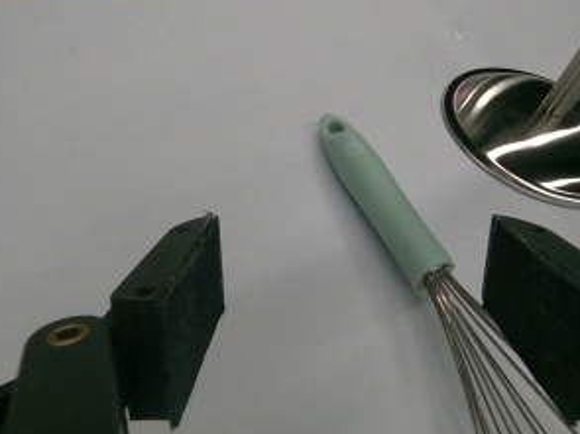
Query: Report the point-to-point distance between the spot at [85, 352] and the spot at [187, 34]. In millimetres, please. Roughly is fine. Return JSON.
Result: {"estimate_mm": 309}
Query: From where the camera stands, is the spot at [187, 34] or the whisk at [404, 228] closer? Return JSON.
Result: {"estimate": "whisk at [404, 228]"}
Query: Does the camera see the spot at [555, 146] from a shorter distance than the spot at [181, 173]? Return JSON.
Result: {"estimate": false}
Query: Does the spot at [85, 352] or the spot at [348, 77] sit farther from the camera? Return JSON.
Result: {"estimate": "spot at [348, 77]"}
